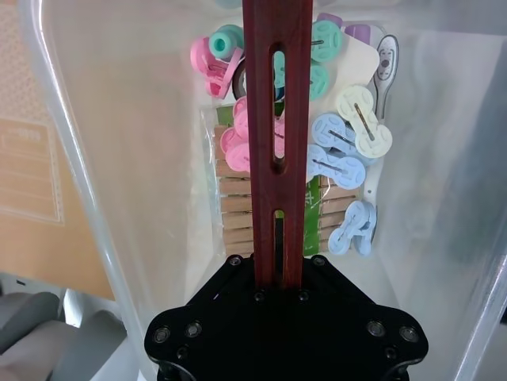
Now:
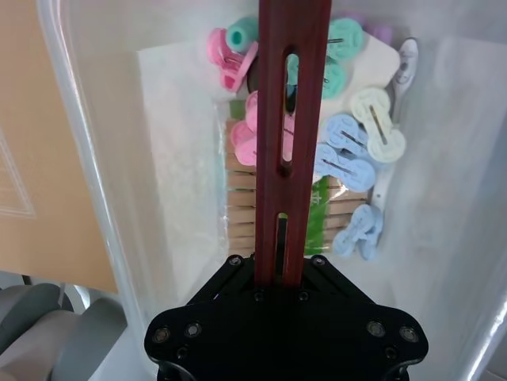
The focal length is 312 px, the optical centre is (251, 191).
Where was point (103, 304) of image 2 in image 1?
[102, 317]
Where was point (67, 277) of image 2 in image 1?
[78, 284]
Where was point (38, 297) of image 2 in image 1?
[39, 305]
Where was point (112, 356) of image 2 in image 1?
[109, 365]
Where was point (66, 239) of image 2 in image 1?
[87, 247]
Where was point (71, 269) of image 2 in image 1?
[84, 276]
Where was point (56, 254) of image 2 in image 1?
[73, 261]
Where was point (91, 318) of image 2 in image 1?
[90, 330]
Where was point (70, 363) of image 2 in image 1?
[69, 368]
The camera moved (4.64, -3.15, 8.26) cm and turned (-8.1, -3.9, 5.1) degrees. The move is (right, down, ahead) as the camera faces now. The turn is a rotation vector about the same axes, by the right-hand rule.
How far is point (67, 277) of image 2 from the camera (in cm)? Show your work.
In image 1: (78, 284)
Lens distortion: small
With the camera's turn undone = (78, 284) rotated by (8.1, 3.9, -5.1) degrees = (116, 248)
Parallax in x = 116 - 67 = 49 px
Pixels from centre = 116 - 251 = -135 px
Depth = (focal length * move right - pixels from centre * move ahead) / parallax = (312 * 4.64 - (-135) * 8.26) / 49 = (1447.68 - (-1115.1)) / 49 = 2562.78 / 49 = 52.3 cm
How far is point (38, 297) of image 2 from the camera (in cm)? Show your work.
In image 1: (39, 305)
Lens distortion: small
With the camera's turn undone = (39, 305) rotated by (8.1, 3.9, -5.1) degrees = (85, 269)
Parallax in x = 85 - 38 = 47 px
Pixels from centre = 85 - 251 = -166 px
Depth = (focal length * move right - pixels from centre * move ahead) / parallax = (312 * 4.64 - (-166) * 8.26) / 47 = (1447.68 - (-1371.16)) / 47 = 2818.84 / 47 = 60.0 cm
